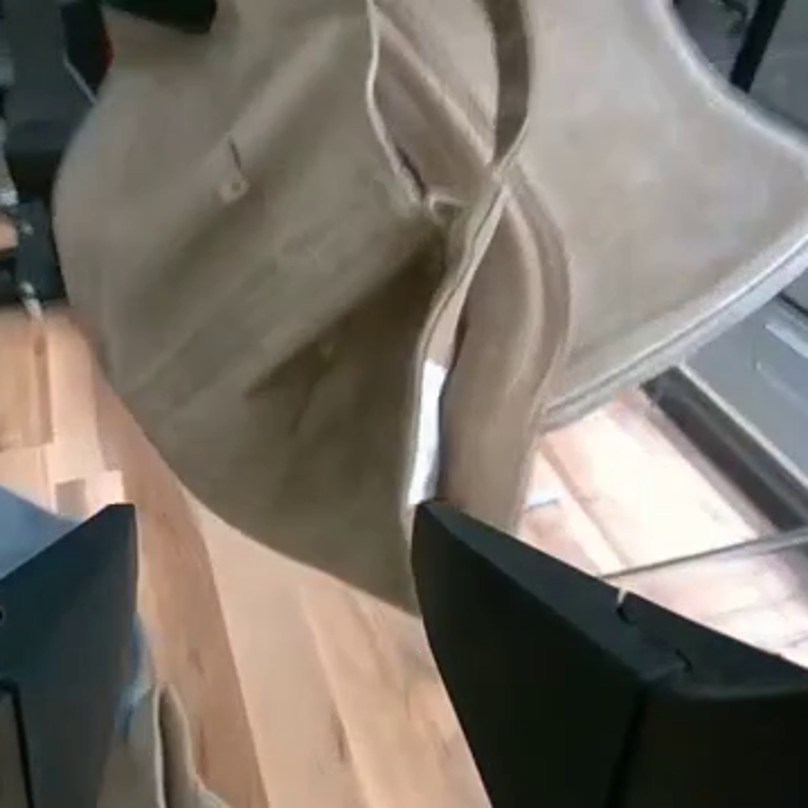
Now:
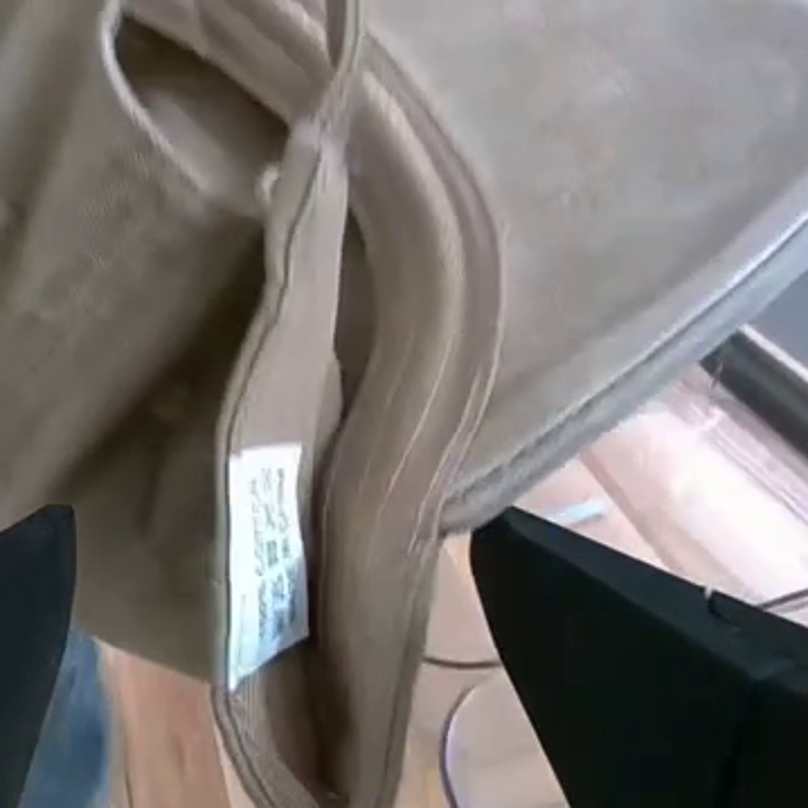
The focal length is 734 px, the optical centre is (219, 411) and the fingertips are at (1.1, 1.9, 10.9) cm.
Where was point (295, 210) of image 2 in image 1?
[481, 220]
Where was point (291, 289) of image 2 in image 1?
[472, 265]
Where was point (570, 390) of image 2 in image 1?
[620, 357]
